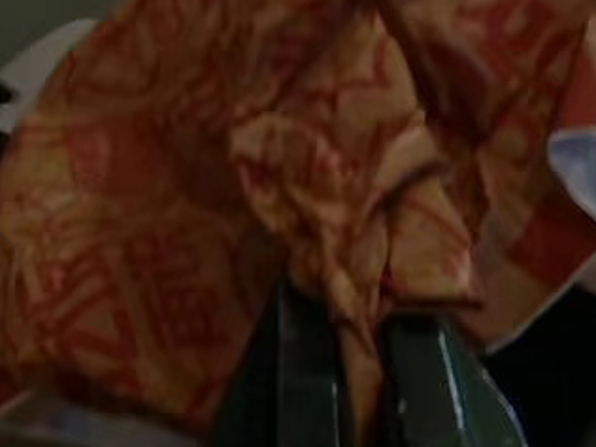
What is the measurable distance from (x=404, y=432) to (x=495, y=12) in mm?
76

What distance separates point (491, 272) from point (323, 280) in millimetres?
37

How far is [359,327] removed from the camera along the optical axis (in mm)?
84

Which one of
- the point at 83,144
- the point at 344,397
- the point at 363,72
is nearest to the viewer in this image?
the point at 344,397

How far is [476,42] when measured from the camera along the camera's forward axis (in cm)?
12.4

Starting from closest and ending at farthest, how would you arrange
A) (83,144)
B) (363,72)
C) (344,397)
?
(344,397)
(363,72)
(83,144)

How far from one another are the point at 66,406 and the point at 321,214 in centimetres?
6.5

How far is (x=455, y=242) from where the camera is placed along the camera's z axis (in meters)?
0.095

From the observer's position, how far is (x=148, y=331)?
0.125 meters

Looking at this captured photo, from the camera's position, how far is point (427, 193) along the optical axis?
99 millimetres

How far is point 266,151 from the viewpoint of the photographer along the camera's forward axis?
10.4 cm

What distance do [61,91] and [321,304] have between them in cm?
8.7

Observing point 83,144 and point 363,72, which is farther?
point 83,144

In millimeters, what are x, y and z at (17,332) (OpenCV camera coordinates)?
(-46, 18, 128)

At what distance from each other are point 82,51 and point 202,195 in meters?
0.047

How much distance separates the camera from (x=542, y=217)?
0.439ft

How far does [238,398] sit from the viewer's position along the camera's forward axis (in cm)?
7.9

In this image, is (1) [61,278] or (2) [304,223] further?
(1) [61,278]

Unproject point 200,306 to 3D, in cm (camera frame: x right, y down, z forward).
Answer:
(-1.5, 1.3, 12.5)

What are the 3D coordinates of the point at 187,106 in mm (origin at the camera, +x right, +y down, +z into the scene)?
(-19, -20, 133)

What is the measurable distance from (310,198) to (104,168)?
0.185 ft

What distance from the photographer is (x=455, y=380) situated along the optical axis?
8.0 centimetres
